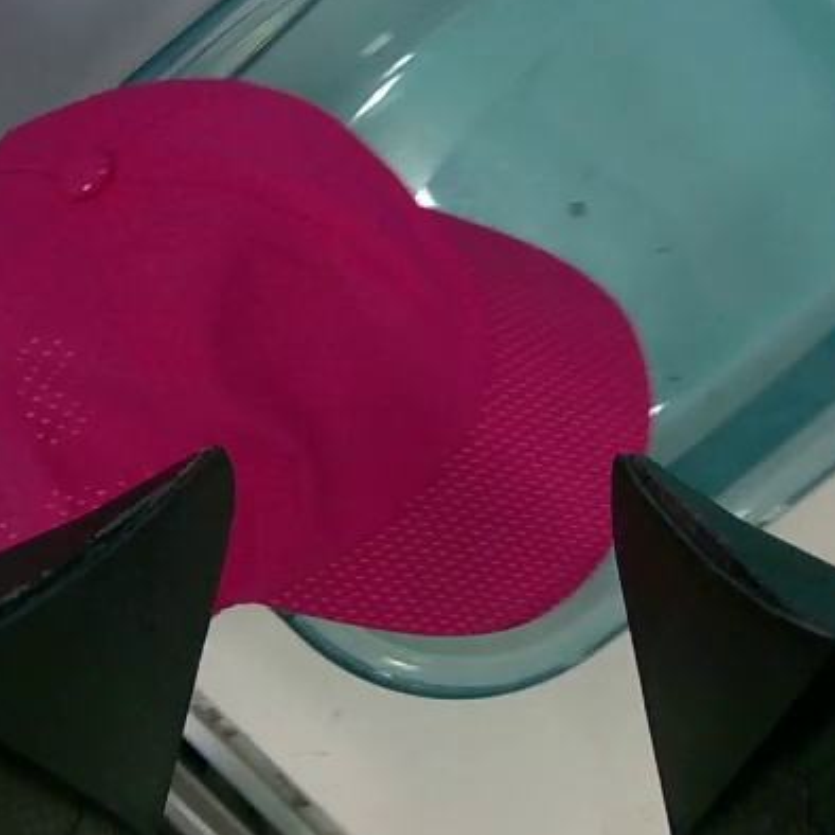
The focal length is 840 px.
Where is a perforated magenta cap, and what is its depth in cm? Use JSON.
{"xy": [244, 340], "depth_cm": 22.3}
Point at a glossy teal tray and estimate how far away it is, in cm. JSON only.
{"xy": [736, 107], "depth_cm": 36.1}
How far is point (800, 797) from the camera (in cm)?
6.9
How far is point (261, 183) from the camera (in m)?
0.224
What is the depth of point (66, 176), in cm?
22.3
